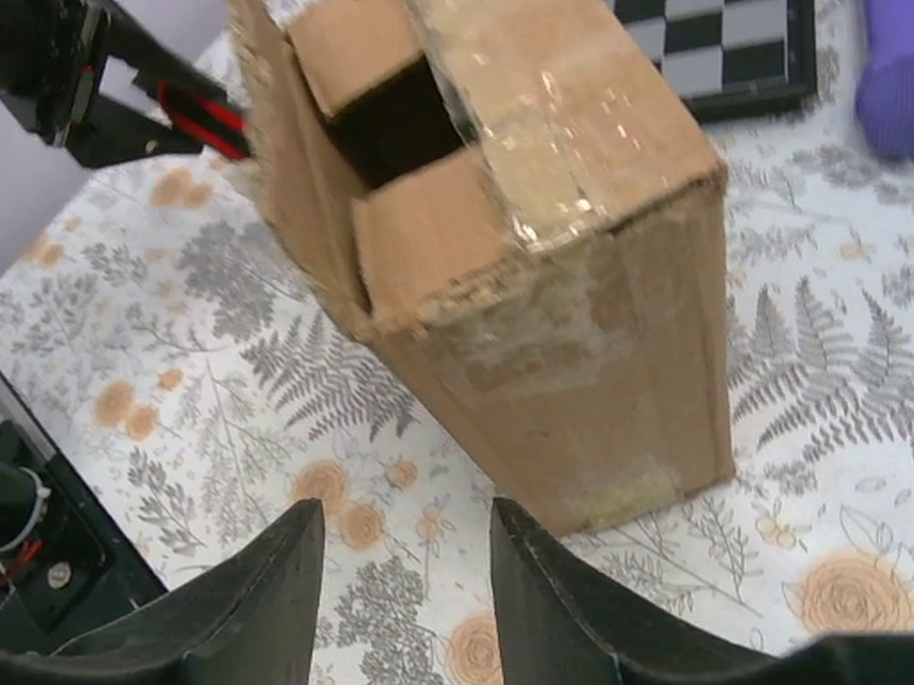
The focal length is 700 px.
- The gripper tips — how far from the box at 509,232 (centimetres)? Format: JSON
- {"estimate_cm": 8.3}
